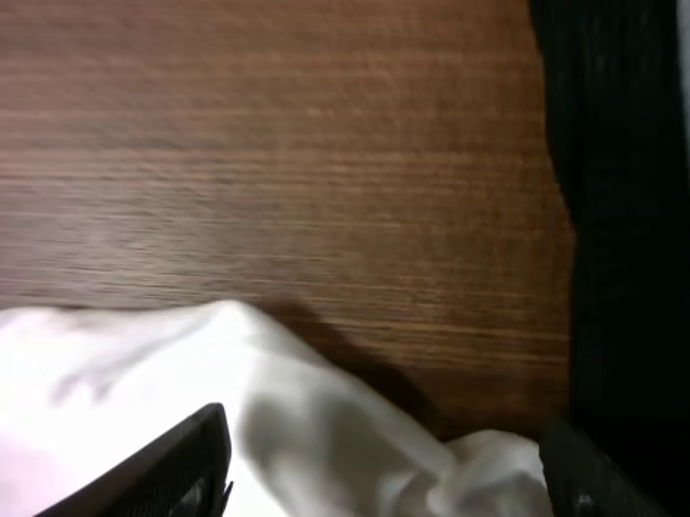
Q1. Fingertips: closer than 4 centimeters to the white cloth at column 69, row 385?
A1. No.

